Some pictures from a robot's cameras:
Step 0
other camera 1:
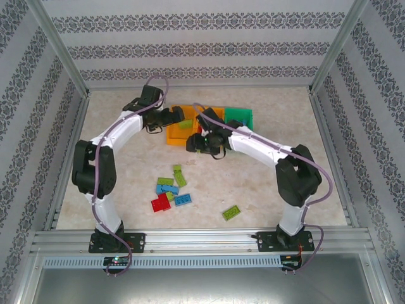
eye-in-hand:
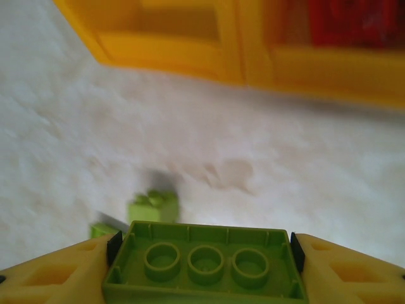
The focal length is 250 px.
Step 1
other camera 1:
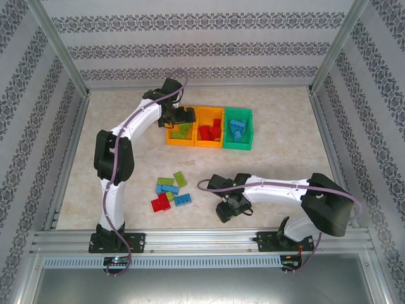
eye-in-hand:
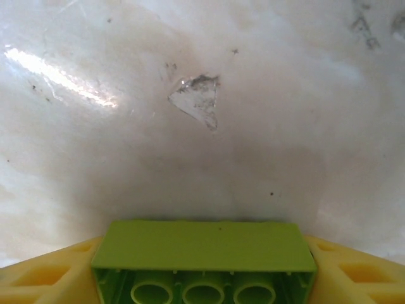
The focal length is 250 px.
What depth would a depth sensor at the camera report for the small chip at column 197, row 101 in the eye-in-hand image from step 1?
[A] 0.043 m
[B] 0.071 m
[B] 0.071 m
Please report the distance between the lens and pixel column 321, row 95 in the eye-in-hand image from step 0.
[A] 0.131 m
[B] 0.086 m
[A] 0.131 m
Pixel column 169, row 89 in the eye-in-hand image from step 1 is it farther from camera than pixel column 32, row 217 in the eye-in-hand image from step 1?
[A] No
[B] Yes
[A] No
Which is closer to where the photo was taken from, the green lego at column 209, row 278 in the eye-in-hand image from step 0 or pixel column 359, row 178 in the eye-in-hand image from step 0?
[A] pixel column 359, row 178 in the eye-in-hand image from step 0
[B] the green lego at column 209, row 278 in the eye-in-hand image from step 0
[B] the green lego at column 209, row 278 in the eye-in-hand image from step 0
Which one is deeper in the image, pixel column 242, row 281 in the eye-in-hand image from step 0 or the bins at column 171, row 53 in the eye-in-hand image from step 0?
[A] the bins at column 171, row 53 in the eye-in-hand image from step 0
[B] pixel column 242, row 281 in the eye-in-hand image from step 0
[A] the bins at column 171, row 53 in the eye-in-hand image from step 0
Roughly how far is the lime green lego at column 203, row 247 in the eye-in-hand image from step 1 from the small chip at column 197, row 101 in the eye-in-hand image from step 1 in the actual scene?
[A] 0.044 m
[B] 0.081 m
[A] 0.044 m
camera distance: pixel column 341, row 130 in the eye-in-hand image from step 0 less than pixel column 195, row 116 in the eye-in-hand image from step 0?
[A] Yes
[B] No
[A] Yes
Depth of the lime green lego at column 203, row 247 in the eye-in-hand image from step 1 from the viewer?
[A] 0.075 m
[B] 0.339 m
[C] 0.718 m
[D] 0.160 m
[A] 0.075 m
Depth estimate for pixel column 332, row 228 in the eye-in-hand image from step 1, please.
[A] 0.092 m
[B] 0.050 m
[A] 0.092 m
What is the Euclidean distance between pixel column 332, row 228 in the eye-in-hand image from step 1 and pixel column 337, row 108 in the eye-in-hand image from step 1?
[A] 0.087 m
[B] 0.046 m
[B] 0.046 m
